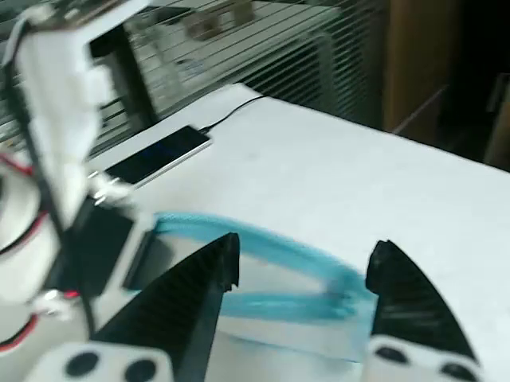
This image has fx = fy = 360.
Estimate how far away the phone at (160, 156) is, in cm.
56.1
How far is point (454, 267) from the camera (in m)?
0.343
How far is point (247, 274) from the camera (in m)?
0.375
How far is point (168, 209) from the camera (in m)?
0.461
